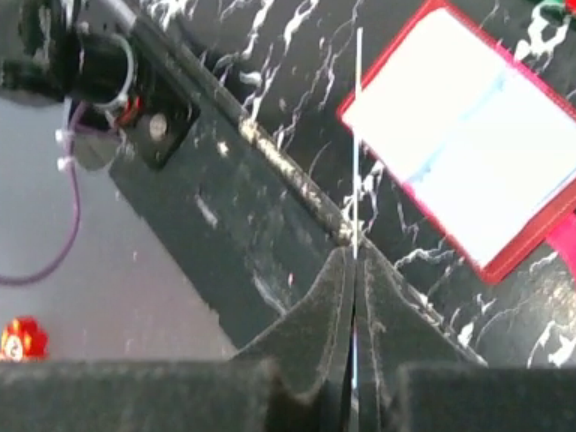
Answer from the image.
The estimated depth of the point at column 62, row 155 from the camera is 23.9 in.
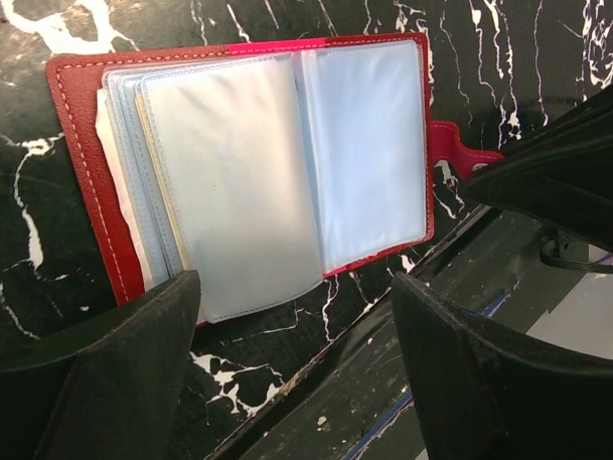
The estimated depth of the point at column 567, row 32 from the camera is 9.9 in.
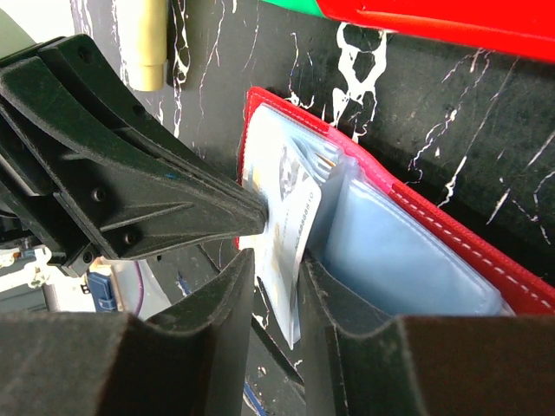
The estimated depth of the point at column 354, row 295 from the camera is 3.6 in.
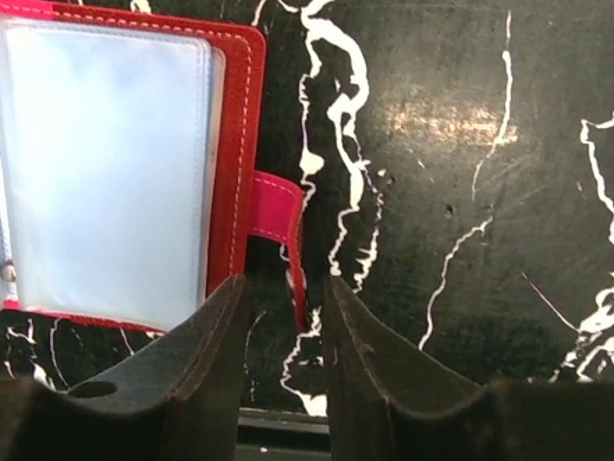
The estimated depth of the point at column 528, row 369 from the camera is 7.8 in.
